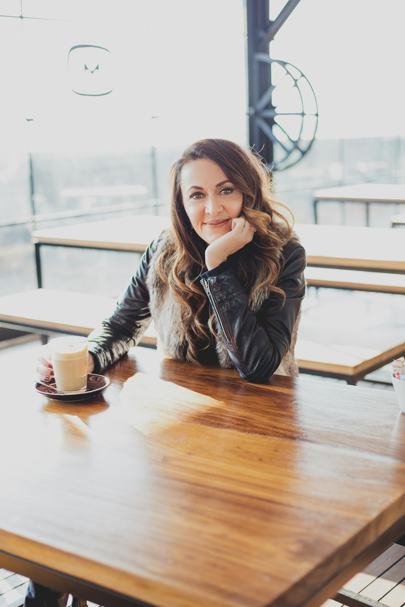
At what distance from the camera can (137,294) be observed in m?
1.94

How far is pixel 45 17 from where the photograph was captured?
433cm

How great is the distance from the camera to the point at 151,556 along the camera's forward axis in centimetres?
79

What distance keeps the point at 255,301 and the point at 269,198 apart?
337mm

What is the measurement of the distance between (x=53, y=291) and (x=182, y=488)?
9.40 ft

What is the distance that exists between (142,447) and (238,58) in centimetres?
507

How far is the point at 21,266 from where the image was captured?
532 centimetres

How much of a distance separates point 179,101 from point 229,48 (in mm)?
719

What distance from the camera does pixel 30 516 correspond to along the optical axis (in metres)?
0.91

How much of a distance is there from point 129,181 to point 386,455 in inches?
199

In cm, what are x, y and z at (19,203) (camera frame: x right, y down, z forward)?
(-138, -75, 497)

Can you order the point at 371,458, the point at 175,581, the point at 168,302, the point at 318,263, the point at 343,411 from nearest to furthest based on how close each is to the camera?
the point at 175,581
the point at 371,458
the point at 343,411
the point at 168,302
the point at 318,263

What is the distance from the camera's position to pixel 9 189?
15.8 ft

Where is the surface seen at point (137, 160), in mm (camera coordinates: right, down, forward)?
(-548, -1205, 5574)

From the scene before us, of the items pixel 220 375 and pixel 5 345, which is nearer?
pixel 220 375

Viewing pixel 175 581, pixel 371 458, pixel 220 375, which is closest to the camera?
pixel 175 581

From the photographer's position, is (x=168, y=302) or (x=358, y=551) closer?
(x=358, y=551)

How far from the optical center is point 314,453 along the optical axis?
3.52ft

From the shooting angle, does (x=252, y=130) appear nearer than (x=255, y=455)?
No

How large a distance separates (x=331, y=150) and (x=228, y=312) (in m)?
6.81

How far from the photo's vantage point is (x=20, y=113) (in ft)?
14.4

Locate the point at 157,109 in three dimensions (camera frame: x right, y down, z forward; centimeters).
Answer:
(-35, -150, 511)

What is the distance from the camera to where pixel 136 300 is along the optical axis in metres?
1.94
